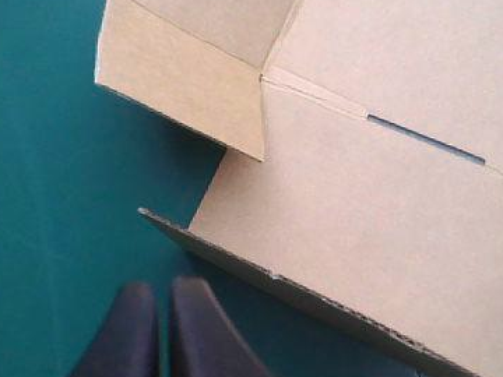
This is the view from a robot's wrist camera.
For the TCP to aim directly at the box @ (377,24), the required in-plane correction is 12 cm right and 1 cm up.
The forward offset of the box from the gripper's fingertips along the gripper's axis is 26 cm.
